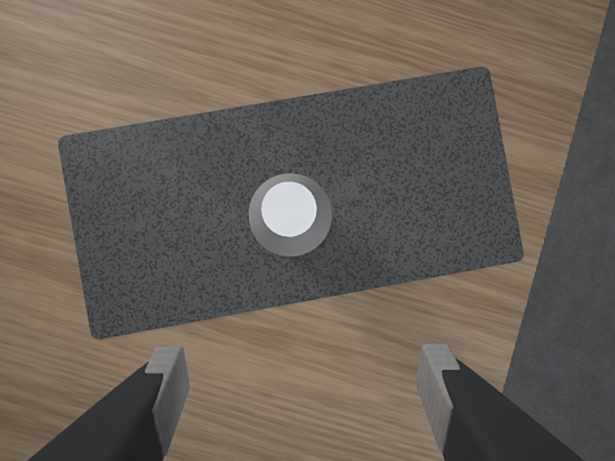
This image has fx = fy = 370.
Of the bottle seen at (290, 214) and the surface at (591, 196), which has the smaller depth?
The bottle seen at (290, 214)
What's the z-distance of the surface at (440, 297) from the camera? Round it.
37 centimetres
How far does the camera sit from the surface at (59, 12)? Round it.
37 centimetres
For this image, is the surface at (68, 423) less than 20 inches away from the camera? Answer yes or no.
Yes
